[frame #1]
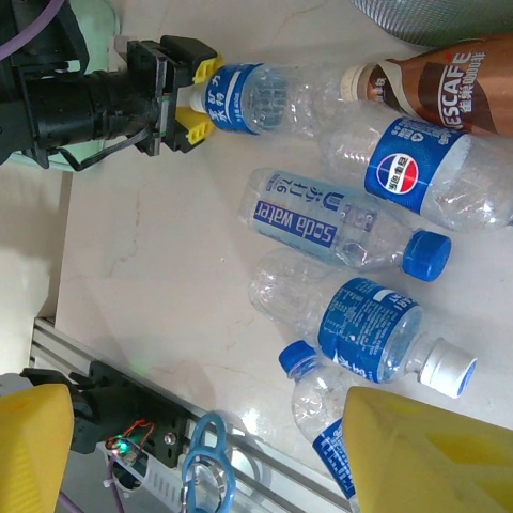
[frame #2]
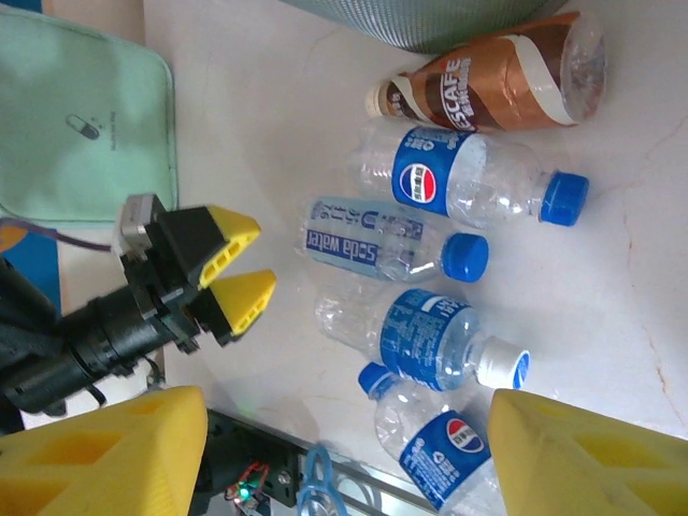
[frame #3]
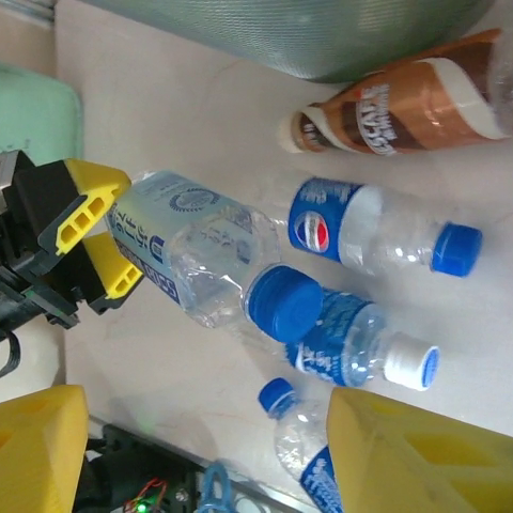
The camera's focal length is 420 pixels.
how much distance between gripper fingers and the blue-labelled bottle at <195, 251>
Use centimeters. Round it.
~11 cm
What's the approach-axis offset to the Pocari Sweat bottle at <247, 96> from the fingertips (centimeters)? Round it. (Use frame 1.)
~32 cm
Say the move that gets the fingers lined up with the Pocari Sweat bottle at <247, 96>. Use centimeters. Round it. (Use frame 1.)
right: 4 cm; up: 3 cm
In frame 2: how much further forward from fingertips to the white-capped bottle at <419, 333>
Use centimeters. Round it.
~15 cm
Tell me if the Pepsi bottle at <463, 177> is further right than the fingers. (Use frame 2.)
yes
